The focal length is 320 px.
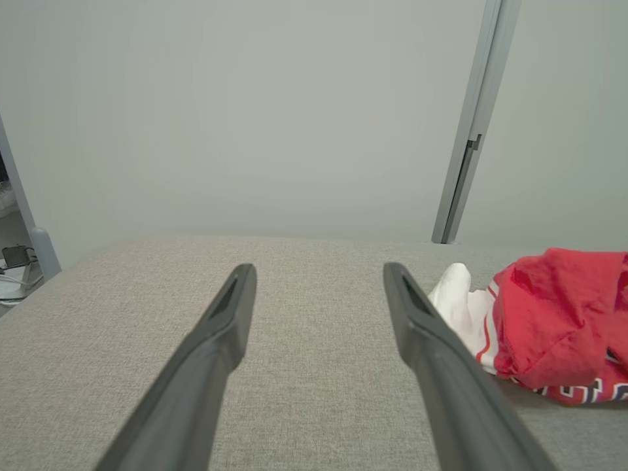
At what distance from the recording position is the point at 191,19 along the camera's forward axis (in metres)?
0.59

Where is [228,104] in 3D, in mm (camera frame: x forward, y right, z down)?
(655, -172, -264)

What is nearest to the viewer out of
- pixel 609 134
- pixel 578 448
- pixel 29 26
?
pixel 578 448

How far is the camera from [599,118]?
0.67 m

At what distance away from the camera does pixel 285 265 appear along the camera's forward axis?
1.319 feet

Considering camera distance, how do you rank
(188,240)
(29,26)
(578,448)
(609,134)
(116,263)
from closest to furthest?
(578,448) < (116,263) < (188,240) < (29,26) < (609,134)

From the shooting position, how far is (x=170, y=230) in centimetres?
77.8

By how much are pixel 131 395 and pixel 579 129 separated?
0.92 meters

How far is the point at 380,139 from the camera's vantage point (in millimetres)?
689

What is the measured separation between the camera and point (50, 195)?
2.423 ft

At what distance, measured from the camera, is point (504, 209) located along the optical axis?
0.77 metres

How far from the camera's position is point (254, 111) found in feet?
2.17

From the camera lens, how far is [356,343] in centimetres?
28.2

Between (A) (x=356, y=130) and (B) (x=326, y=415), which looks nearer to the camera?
(B) (x=326, y=415)

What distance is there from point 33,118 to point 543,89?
106.1 cm

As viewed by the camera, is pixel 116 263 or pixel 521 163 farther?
pixel 521 163

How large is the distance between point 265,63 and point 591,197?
81.9cm

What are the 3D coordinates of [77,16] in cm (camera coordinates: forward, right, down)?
(57.7, -43.3, -40.1)

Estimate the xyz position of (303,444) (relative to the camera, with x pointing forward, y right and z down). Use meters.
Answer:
(0.206, -0.007, 0.132)

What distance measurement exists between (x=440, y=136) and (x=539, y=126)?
0.22 metres

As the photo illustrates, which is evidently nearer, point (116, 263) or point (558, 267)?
point (558, 267)

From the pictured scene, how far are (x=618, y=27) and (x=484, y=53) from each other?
0.922 feet

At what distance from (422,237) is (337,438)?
2.133ft
